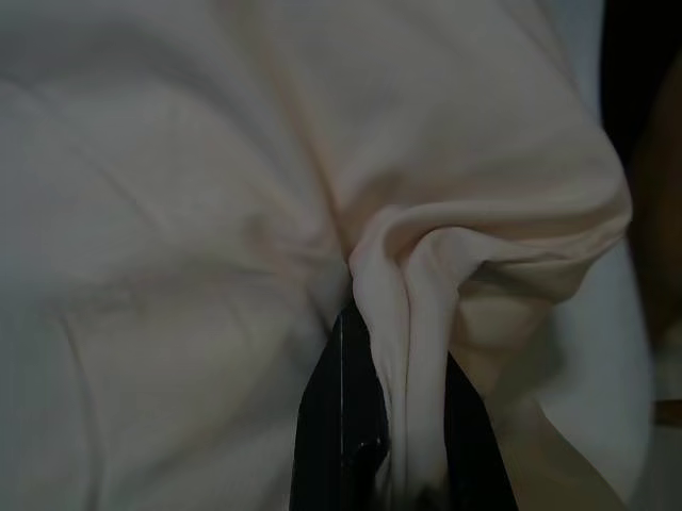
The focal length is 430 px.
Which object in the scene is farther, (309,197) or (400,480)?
(309,197)

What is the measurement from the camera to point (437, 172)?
0.335ft

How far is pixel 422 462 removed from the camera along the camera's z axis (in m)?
0.066

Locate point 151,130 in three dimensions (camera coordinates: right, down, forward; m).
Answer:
(-0.045, -0.029, 0.103)

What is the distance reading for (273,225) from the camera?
0.100m

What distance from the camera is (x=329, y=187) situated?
103 mm

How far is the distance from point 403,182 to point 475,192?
1.8 centimetres

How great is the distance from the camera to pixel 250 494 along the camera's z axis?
86 millimetres

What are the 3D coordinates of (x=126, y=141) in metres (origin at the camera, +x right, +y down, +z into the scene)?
(-0.051, -0.026, 0.103)

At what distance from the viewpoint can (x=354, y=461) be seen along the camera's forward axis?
0.210 ft

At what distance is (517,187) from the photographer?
10.3cm

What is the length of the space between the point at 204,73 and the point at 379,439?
8.6cm

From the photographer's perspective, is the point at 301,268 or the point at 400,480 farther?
the point at 301,268

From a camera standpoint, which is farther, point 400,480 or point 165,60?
point 165,60

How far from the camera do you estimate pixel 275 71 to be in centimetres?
10.1

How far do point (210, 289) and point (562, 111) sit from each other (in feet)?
0.301

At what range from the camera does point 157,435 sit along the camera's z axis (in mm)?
88

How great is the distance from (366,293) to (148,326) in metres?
0.049

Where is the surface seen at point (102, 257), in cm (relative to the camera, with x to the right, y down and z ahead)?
(-5.3, 0.1, 9.6)

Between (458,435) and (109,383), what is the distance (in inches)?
2.83

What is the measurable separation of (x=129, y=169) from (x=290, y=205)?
1.54 inches
